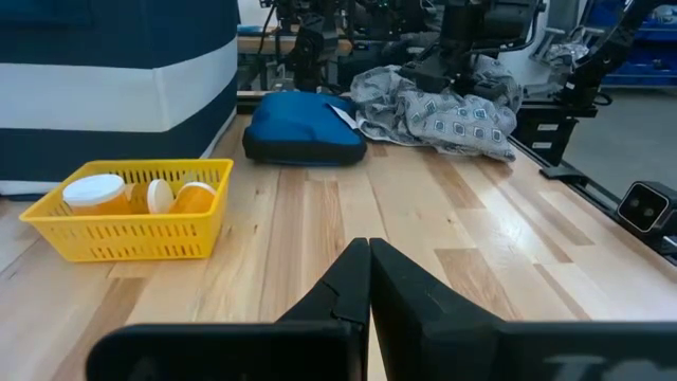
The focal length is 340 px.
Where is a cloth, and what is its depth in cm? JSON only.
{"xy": [463, 125], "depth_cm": 52.3}
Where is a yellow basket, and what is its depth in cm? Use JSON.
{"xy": [90, 238], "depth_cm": 29.5}
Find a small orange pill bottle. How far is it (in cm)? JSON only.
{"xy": [95, 197], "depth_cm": 28.8}
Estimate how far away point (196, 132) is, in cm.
44.5
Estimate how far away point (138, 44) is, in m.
0.314
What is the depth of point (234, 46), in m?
0.601
